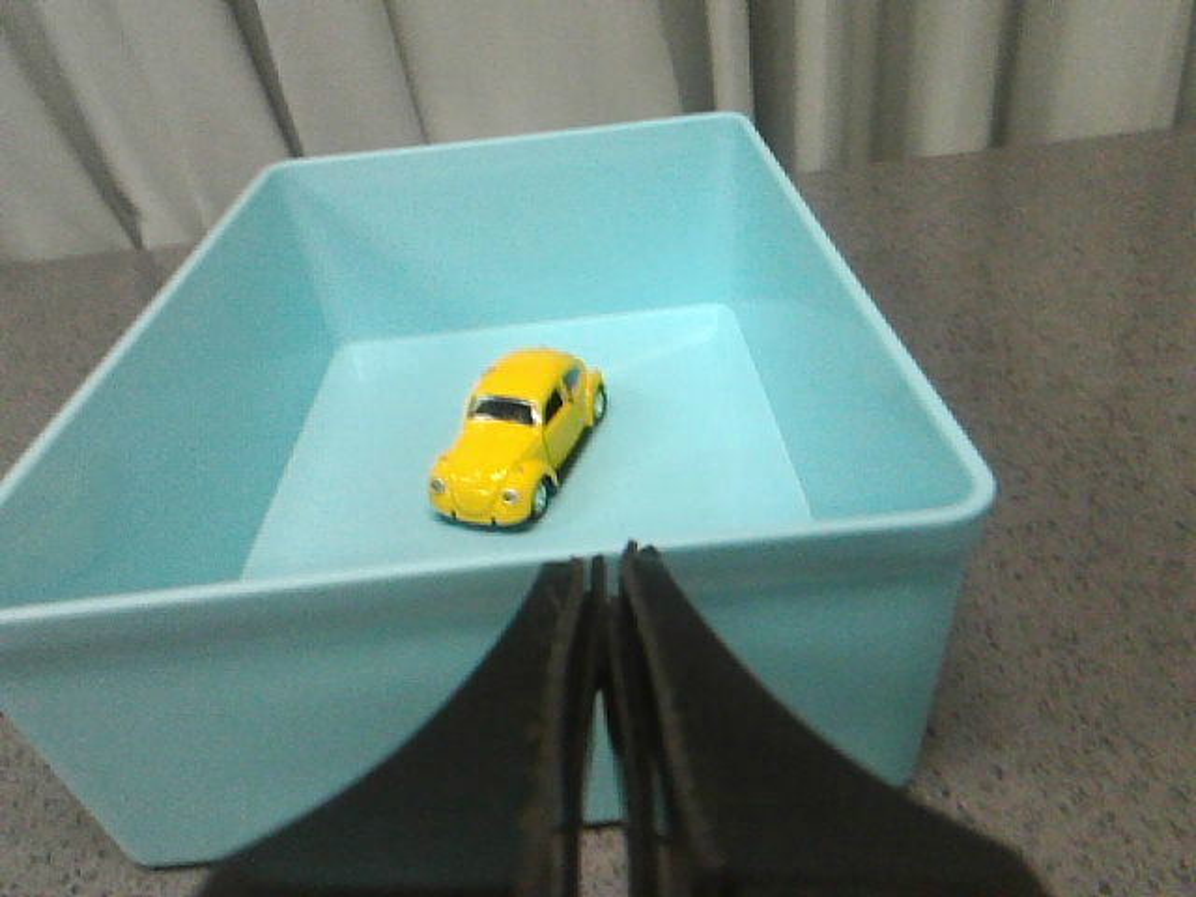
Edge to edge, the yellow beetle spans 4.5 centimeters.
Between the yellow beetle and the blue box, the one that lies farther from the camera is the yellow beetle.
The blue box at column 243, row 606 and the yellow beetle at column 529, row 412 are 17.9 centimeters apart.
